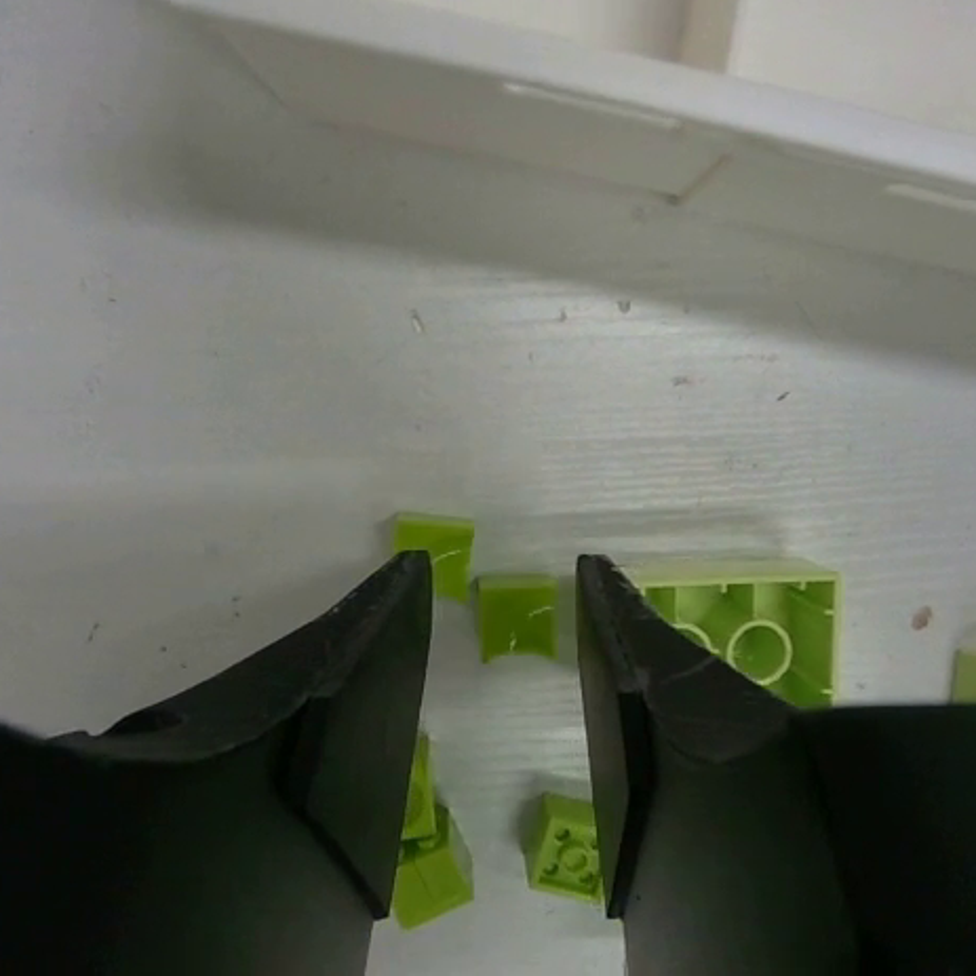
Is the square lime brick at (764,616) farther from the left or right edge of the photo?
Left.

To carry something from the lime green lego brick at (563,840) over to the square lime brick at (764,616), which direction in the camera image does the arm travel, right or left?
Right.

